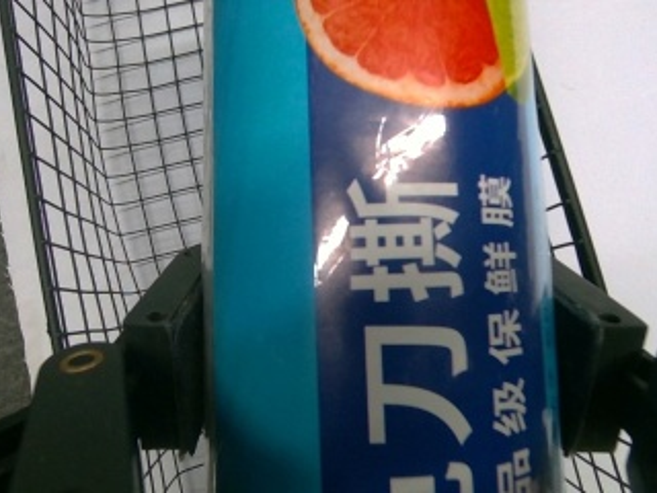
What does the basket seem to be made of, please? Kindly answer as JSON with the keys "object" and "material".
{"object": "basket", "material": "dark metal wire"}
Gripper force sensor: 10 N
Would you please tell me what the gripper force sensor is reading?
The gripper force sensor reads 10 N.
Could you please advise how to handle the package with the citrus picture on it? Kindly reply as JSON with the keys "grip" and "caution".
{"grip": "hold it gently but firmly by its two opposite sides", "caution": "avoid squeezing hard, and lift it clear of the basket's edges"}
Estimate the camera's range to the long blue box at pixel <370, 255>. I need it in cm.
5.9
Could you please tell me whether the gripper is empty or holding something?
The gripper is holding something between its jaws.
